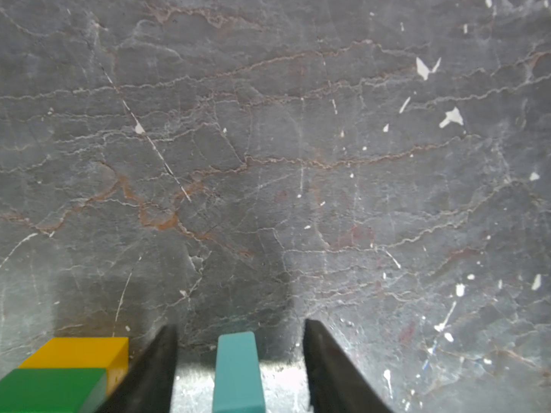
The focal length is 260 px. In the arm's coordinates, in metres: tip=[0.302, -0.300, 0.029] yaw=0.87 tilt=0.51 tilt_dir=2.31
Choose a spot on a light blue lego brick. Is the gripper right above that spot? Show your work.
Light blue lego brick: at (237, 377)
Where the gripper would land: (241, 340)
Offset right in the image ≈ -0.002 m
Offset up in the image ≈ -0.006 m
Image right, in the arm's axes = (cos(yaw), sin(yaw)) = (cos(0.87), sin(0.87)) = (0.645, 0.764)
Image up, in the arm's axes = (-sin(yaw), cos(yaw)) = (-0.764, 0.645)
Move = offset right × image right + offset up × image up = -0.002 × (0.645, 0.764) + (-0.006) × (-0.764, 0.645) = (0.003, -0.005) m
New position = tip + move = (0.302, -0.300) + (0.003, -0.005) = (0.305, -0.305) m
Distance to move = √(0.003² + (-0.005)²) = 0.006 m
Lined up (within 0.02 m)? 0.006 < 0.02, so yes
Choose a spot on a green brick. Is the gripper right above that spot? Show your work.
Green brick: at (35, 401)
Where the gripper would land: (241, 340)
Offset right in the image ≈ -0.061 m
Offset up in the image ≈ -0.005 m
Image right, in the arm's axes = (cos(yaw), sin(yaw)) = (cos(0.87), sin(0.87)) = (0.645, 0.764)
Image up, in the arm's axes = (-sin(yaw), cos(yaw)) = (-0.764, 0.645)
Move = offset right × image right + offset up × image up = -0.061 × (0.645, 0.764) + (-0.005) × (-0.764, 0.645) = (-0.036, -0.050) m
New position = tip + move = (0.302, -0.300) + (-0.036, -0.050) = (0.266, -0.350) m
Distance to move = √((-0.036)² + (-0.050)²) = 0.062 m
Lined up (within 0.02 m)? 0.062 ≥ 0.02, so no
